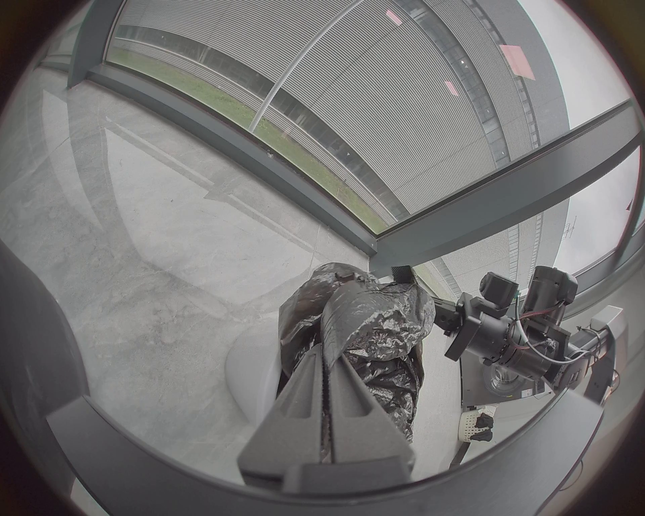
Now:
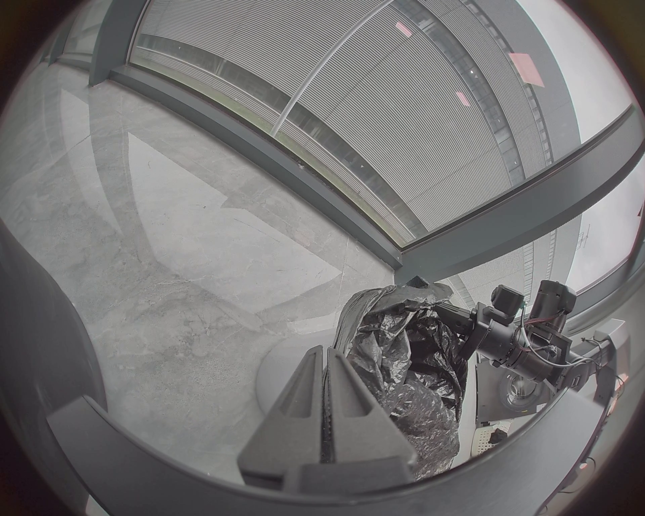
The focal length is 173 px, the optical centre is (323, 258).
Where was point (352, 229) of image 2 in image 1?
[324, 217]
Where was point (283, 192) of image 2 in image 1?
[252, 181]
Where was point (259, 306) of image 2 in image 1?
[224, 295]
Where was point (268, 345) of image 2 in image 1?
[233, 332]
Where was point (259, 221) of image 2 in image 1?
[225, 211]
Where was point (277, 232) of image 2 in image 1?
[243, 221]
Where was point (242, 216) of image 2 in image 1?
[208, 207]
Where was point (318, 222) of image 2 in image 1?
[288, 210]
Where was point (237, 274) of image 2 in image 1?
[203, 264]
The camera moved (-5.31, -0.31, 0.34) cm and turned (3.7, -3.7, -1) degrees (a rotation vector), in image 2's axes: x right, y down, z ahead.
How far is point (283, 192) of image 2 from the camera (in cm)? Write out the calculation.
In image 1: (252, 181)
Lens distortion: too large to triangulate
Estimated depth ≈ 44.6 cm
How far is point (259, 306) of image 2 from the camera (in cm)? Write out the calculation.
In image 1: (224, 295)
Lens distortion: too large to triangulate
Estimated depth ≈ 30.7 cm
